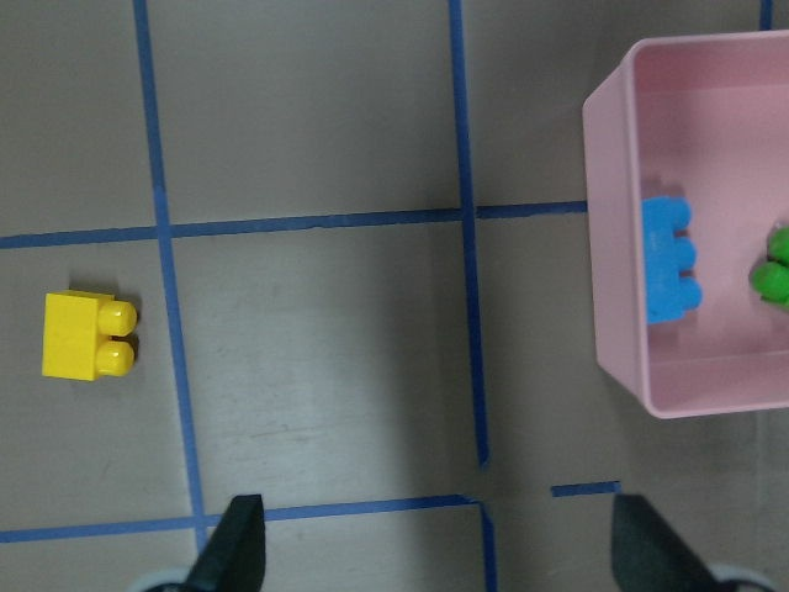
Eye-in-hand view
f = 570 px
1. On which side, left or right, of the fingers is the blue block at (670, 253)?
Should be right.
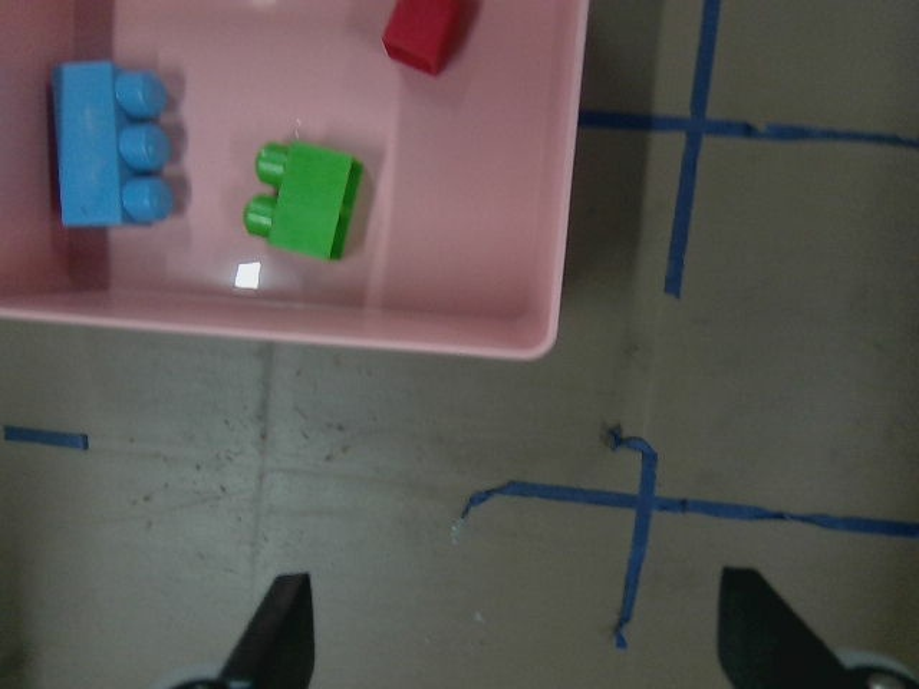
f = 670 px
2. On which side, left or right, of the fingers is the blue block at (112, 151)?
Should be left.
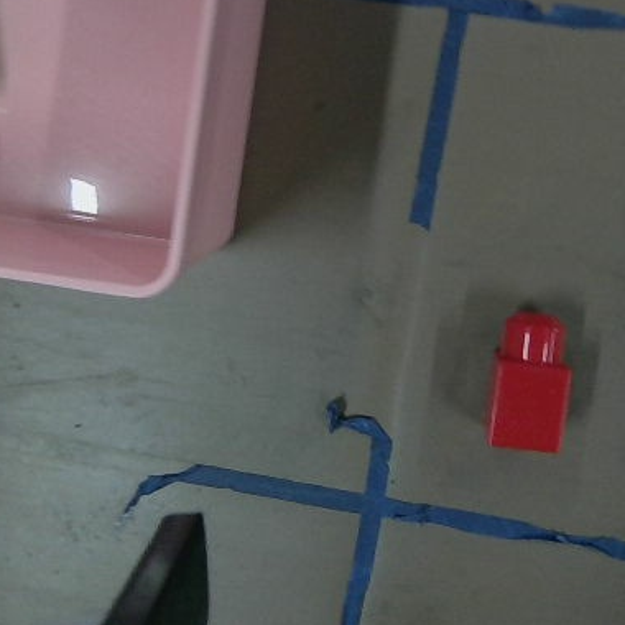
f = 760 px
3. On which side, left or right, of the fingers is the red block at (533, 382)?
Should be right.
